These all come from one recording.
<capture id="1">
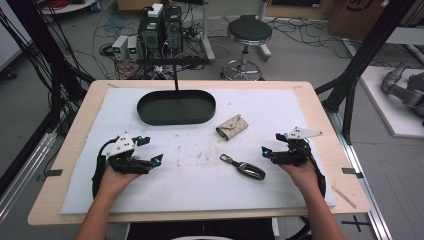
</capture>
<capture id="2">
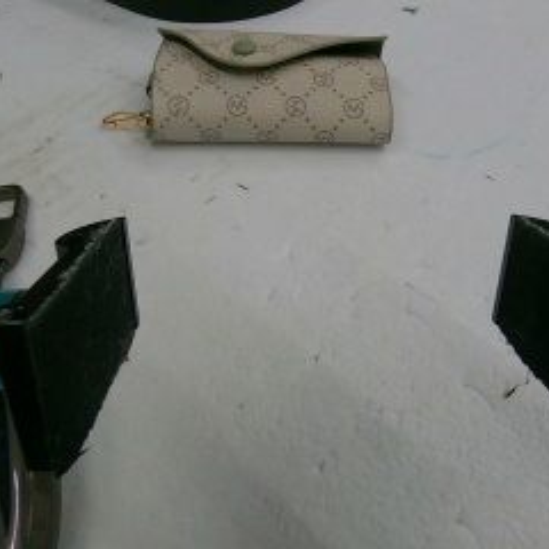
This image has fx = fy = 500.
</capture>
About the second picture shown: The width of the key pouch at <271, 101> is 51 mm.
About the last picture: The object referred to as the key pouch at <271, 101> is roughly 102 mm long.
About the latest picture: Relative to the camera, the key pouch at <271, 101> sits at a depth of 206 mm.
